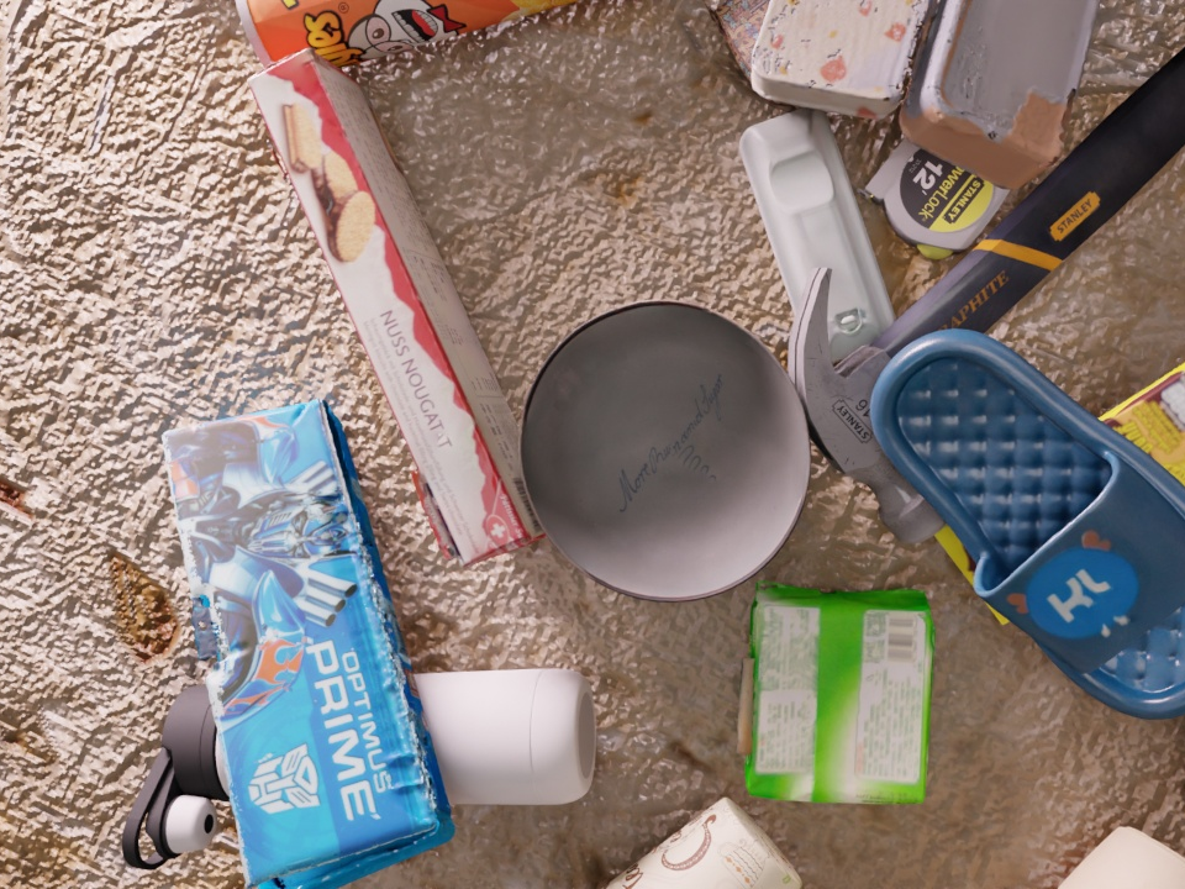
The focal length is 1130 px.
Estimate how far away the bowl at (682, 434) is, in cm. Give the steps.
Edge pixels: (665, 302), (665, 602)
Actual size across the view ≈ 15.6 cm
Apparent size = 602 − 302 = 300 px
Depth = focal length × actual size / apparent size = 1130 × 15.6 / 300 = 58.8 cm
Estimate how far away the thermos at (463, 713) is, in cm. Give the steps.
Edge pixels: (135, 799), (595, 725)
Actual size across the view ≈ 24.3 cm
Apparent size = √((595 − 135)² + (799 − 725)²) = 466 px
Depth = focal length × actual size / apparent size = 1130 × 24.3 / 466 = 58.9 cm
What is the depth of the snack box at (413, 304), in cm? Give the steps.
Edge pixels: (299, 52), (505, 553)
Actual size across the view ≈ 28.4 cm
Apparent size = √((505 − 299)² + (553 − 52)²) = 542 px
Depth = focal length × actual size / apparent size = 1130 × 28.4 / 542 = 59.2 cm
